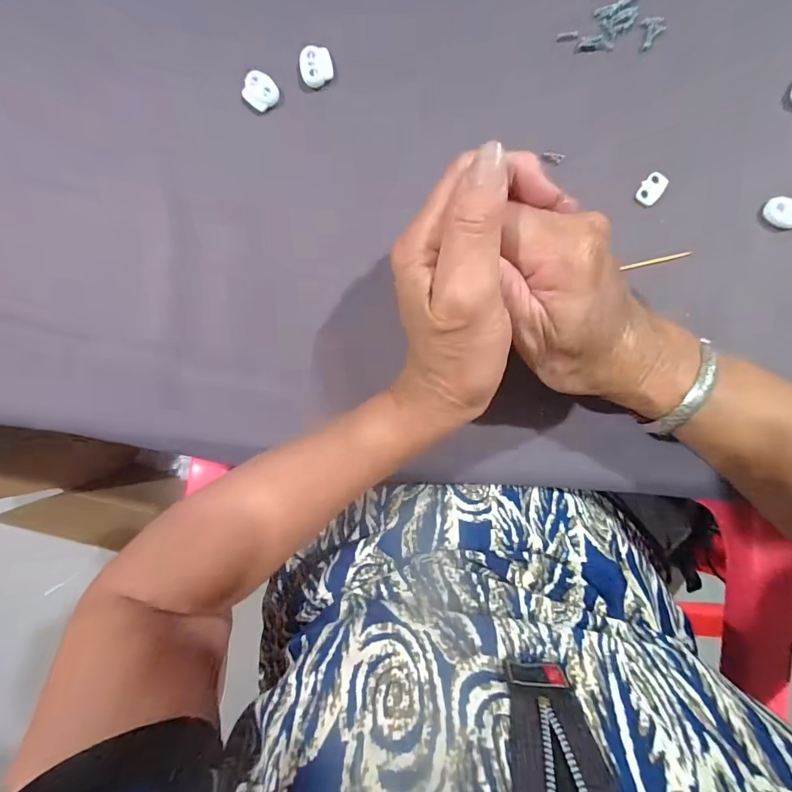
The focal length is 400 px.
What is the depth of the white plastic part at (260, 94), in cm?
25.2
